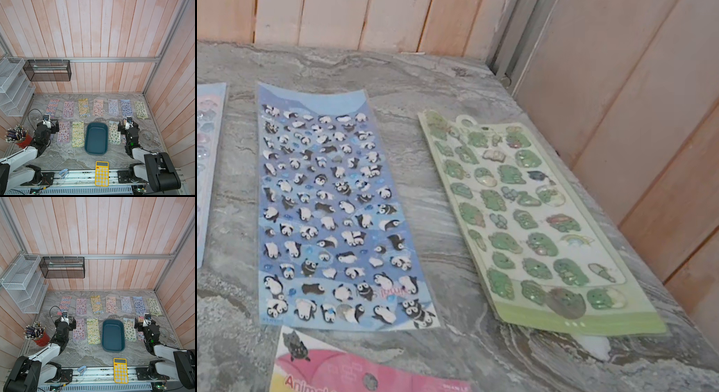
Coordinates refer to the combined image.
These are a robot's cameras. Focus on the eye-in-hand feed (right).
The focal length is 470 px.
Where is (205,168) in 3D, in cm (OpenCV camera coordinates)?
(-16.9, -1.8, 28.7)

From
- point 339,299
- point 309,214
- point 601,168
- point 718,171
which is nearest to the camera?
point 339,299

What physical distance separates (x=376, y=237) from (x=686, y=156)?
242mm

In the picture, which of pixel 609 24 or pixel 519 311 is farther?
pixel 609 24

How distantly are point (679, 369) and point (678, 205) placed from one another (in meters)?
0.144

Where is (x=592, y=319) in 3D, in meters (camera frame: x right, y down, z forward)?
(0.067, 0.064, 0.310)

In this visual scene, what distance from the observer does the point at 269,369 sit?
0.693ft

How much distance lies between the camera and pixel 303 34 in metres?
0.478

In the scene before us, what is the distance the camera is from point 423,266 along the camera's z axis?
0.977 feet

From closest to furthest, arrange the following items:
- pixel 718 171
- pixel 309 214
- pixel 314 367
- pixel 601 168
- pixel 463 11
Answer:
pixel 314 367, pixel 309 214, pixel 718 171, pixel 601 168, pixel 463 11

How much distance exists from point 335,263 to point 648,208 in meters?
0.269

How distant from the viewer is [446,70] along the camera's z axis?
50.5 centimetres

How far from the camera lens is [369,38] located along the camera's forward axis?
510 millimetres

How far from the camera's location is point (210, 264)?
23.8 centimetres

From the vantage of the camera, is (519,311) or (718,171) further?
(718,171)

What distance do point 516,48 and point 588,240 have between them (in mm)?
266

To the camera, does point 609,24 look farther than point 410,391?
Yes

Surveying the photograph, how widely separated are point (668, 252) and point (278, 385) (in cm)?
31.5

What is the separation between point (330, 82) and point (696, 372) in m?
0.314

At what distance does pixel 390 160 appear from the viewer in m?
0.368

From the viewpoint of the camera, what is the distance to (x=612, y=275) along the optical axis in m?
0.341

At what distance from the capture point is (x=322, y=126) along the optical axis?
1.210ft

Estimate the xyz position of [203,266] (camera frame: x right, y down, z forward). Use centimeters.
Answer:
(-13.9, 3.8, 23.5)
